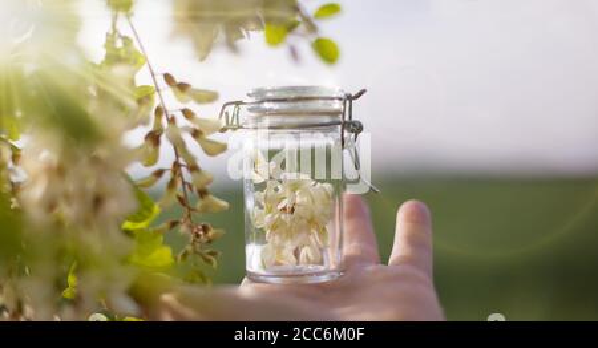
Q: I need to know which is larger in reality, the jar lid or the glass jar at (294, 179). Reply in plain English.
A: The glass jar is the larger one.
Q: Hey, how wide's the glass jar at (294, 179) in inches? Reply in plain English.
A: My estimate is 2.1 in.
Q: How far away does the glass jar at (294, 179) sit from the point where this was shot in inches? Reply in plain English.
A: It's roughly 24.1 in from the lens.
